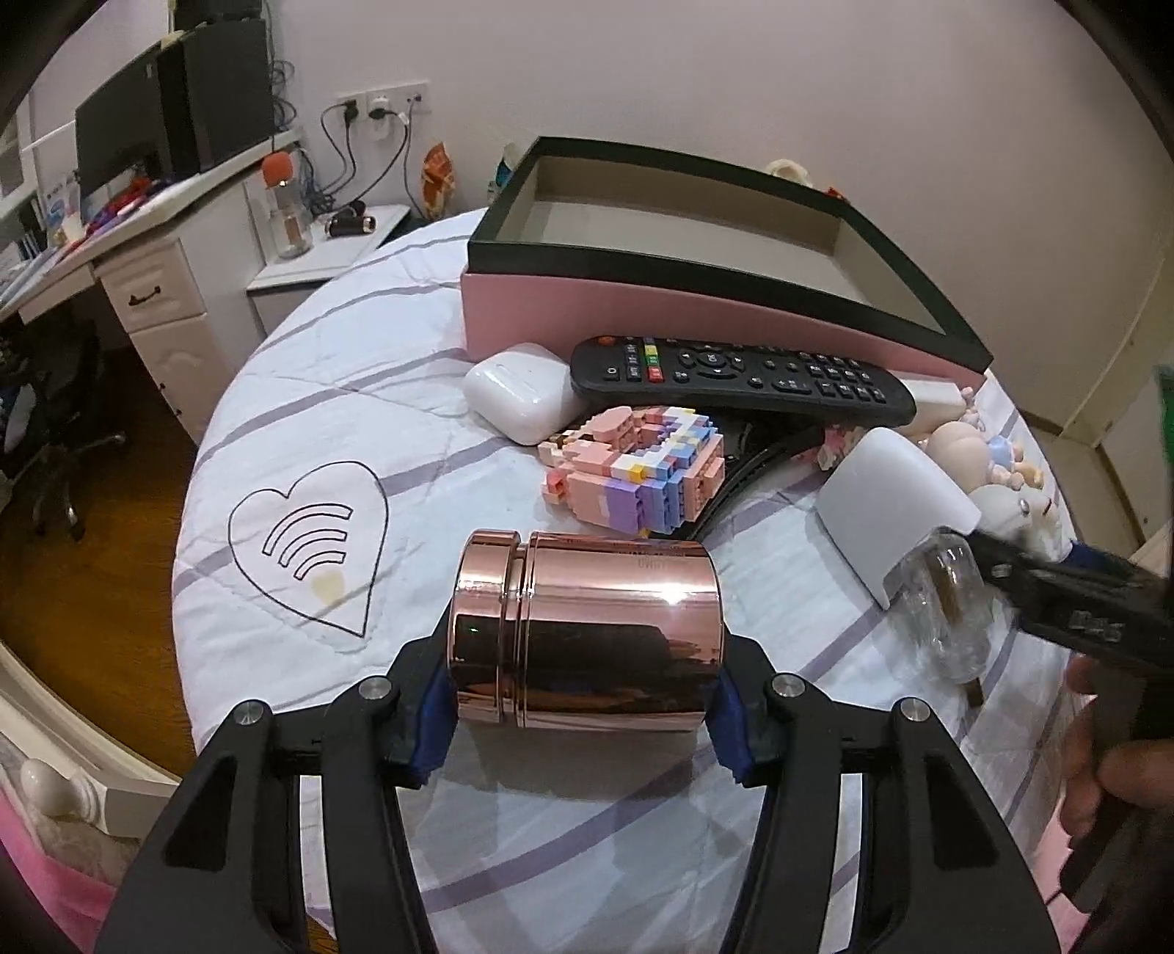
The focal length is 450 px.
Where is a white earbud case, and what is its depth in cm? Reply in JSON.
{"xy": [518, 390], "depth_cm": 16.2}
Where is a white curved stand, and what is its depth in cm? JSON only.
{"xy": [888, 507], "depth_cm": 13.0}
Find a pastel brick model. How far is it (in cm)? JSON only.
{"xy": [639, 470], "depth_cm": 12.3}
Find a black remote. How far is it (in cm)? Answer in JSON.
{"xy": [742, 371], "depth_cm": 16.0}
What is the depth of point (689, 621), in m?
0.09
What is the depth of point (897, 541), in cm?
12.7
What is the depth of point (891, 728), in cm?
5.9
